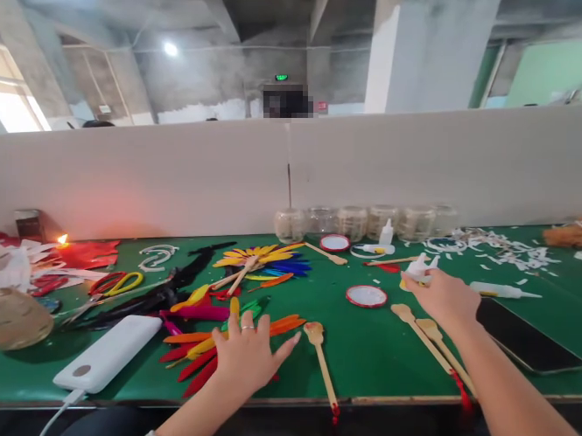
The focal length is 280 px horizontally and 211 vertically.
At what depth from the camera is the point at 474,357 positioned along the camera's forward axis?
287 millimetres

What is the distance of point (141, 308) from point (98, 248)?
463 millimetres

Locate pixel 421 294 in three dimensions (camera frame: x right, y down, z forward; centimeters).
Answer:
(19.0, 14.8, 39.0)

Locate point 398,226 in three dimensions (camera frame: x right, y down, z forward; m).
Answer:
(0.288, 0.036, 0.757)

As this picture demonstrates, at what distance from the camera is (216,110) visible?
6948 mm

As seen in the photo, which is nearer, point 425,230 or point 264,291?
point 264,291

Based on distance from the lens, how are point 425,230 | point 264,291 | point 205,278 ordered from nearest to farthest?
point 264,291, point 205,278, point 425,230

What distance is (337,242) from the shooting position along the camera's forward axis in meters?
0.703

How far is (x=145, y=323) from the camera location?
1.383 ft

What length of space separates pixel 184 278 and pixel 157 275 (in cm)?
8.2

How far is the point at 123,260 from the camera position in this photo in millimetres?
712

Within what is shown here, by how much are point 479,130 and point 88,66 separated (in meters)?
6.999

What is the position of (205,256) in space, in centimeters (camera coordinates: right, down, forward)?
(-22.7, 13.8, 70.6)

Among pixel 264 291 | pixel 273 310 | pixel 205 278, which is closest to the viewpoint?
pixel 273 310

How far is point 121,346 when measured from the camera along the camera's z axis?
365 mm

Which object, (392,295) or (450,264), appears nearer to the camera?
(392,295)

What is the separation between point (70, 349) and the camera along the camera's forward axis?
0.391m

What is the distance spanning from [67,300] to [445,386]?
694 mm

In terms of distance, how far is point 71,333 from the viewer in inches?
16.80

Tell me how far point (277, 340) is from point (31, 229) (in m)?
0.868

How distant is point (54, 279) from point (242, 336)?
1.867 feet

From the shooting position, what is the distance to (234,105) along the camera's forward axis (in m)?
7.212

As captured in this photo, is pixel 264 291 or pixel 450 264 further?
pixel 450 264
